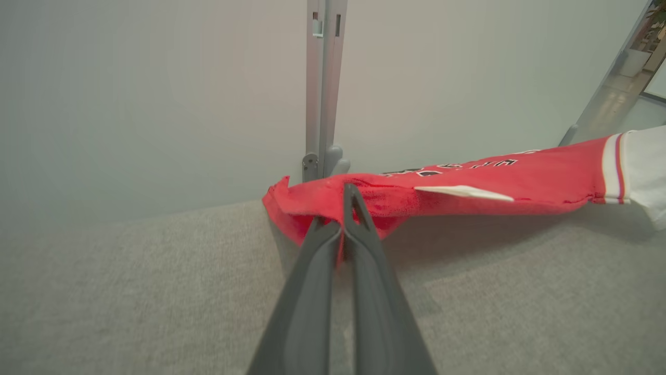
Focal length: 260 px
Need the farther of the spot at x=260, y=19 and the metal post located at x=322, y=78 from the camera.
the metal post located at x=322, y=78
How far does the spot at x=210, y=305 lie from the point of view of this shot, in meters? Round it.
0.16 m
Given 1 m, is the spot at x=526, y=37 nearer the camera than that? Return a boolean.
true
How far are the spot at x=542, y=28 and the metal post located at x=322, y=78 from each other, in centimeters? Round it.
56 cm
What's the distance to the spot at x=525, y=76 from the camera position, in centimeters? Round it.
66 cm
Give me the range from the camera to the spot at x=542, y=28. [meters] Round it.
0.59 m
